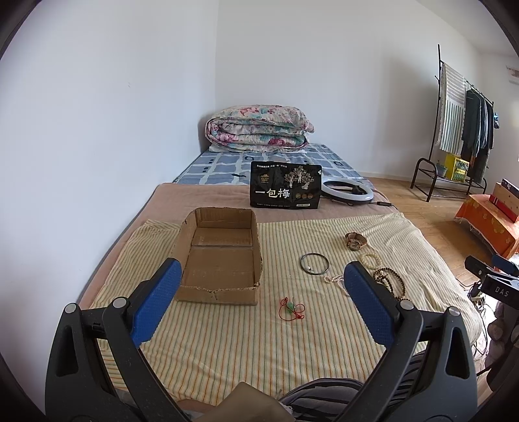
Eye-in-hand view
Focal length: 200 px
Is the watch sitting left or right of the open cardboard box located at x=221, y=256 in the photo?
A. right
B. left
A
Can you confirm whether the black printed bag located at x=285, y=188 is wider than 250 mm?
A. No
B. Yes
A
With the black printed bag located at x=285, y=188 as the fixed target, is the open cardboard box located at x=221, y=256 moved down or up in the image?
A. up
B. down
A
